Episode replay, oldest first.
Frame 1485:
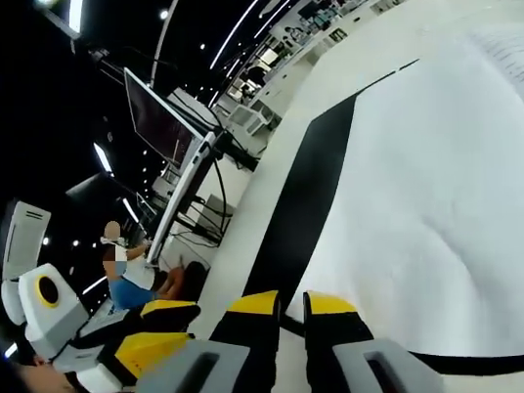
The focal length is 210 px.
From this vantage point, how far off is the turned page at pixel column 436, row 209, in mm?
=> 86mm.
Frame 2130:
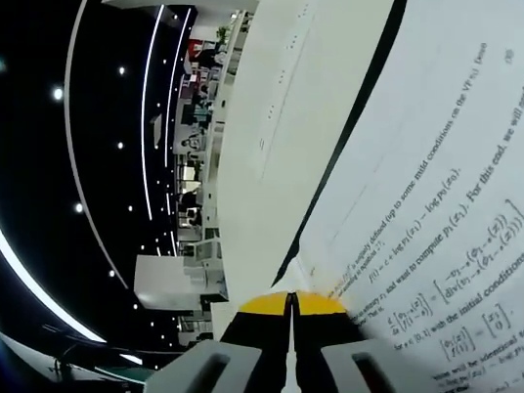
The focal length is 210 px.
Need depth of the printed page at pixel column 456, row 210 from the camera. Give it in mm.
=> 37mm.
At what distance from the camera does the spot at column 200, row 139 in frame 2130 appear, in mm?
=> 5467mm.
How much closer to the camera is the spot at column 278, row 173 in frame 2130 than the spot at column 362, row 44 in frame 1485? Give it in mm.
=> 201mm.
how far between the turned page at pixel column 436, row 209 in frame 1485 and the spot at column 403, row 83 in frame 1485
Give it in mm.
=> 173mm.
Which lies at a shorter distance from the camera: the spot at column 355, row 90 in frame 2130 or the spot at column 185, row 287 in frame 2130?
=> The spot at column 355, row 90 in frame 2130.
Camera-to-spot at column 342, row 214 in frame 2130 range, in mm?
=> 89mm.
